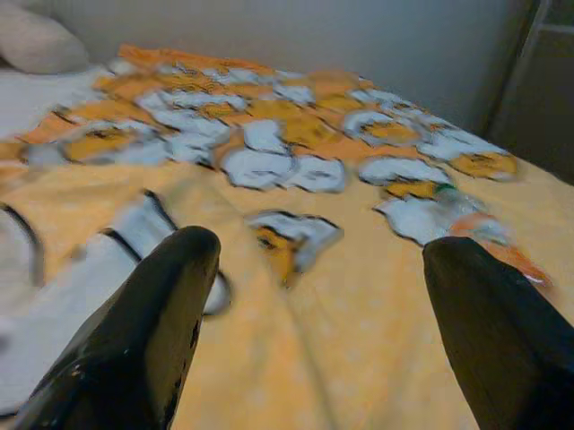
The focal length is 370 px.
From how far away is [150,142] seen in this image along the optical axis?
0.566 m

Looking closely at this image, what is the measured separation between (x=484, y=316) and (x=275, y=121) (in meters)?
0.665

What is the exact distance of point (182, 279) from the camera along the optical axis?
0.076m

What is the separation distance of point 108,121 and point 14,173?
27.1 centimetres

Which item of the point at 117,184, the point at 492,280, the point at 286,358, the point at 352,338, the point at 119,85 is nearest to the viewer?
the point at 492,280

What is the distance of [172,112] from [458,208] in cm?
55.2

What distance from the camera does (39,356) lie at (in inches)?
8.16

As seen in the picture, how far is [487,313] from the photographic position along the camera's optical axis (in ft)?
0.237

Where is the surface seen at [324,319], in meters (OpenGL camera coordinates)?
(0.026, -0.079, -0.281)

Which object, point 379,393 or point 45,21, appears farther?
point 45,21

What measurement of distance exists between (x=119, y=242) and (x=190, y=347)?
196 mm

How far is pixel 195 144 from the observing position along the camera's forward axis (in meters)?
0.569

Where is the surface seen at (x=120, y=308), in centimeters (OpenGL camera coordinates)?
(-2.9, -1.6, -6.4)

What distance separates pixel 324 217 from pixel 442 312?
314mm

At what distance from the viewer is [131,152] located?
530 millimetres

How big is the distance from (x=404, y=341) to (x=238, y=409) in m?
0.135

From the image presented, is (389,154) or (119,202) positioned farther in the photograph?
(389,154)

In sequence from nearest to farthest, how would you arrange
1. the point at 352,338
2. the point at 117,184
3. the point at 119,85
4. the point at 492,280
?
the point at 492,280
the point at 352,338
the point at 117,184
the point at 119,85

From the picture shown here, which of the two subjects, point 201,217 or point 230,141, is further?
point 230,141

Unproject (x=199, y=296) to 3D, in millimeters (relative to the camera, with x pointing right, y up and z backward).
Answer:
(-23, -20, -92)

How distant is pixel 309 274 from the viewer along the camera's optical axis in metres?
0.323

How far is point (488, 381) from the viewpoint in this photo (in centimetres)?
7.2

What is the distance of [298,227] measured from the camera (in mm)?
384
